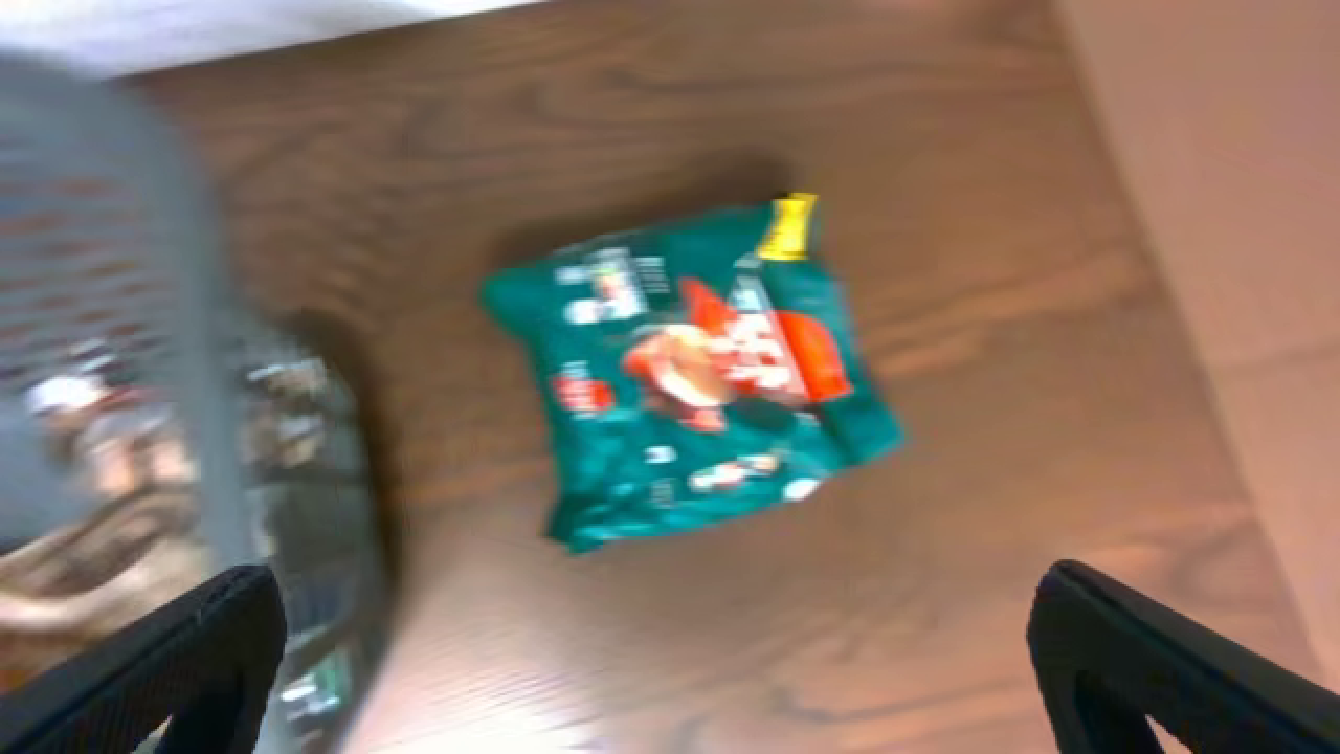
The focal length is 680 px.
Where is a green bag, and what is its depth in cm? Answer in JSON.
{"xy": [681, 325], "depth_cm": 41.0}
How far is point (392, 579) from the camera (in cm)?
44.7
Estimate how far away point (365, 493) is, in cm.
44.4
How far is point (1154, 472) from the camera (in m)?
0.515
